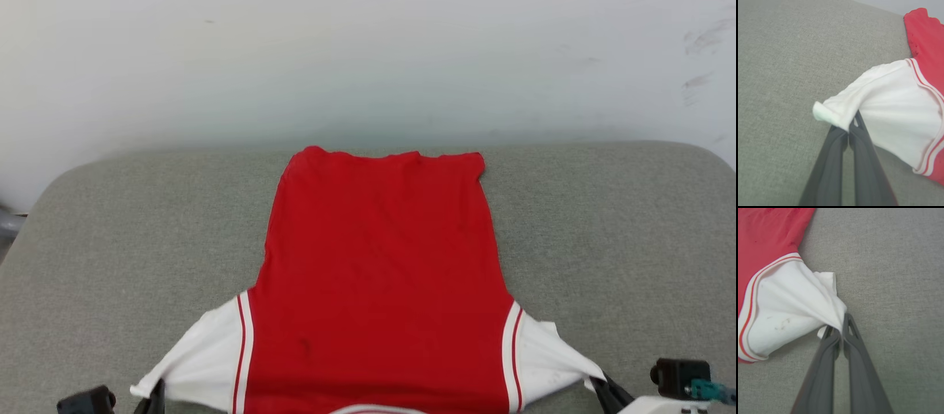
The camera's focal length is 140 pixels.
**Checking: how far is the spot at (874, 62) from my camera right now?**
The spot at (874, 62) sits about 0.209 metres away.

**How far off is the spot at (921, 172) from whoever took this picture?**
0.138 metres.

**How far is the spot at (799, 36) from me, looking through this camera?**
Estimated at 0.224 metres.

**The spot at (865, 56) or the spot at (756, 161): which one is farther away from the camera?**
Probably the spot at (865, 56).

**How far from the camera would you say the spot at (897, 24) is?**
About 0.302 metres.

